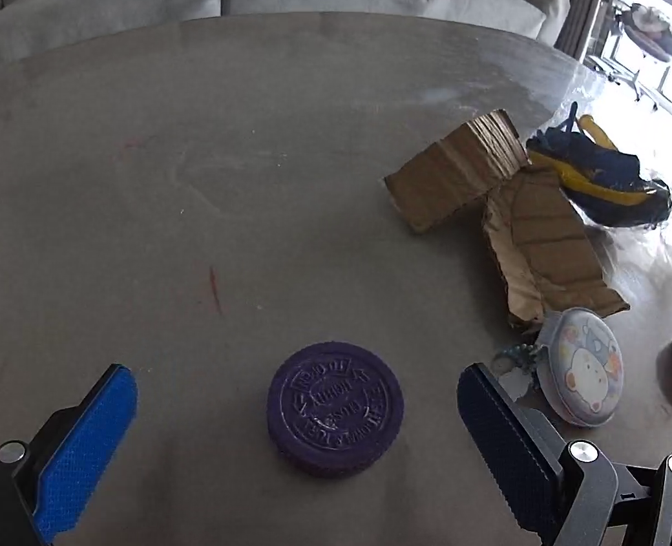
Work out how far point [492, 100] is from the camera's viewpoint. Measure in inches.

13.8 inches

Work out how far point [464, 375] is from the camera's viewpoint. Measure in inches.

4.4 inches

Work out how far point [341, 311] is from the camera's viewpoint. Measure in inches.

6.6 inches

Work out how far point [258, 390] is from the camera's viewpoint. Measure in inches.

5.5 inches

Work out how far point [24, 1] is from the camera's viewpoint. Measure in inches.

26.2 inches

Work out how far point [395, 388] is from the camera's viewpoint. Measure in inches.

5.2 inches

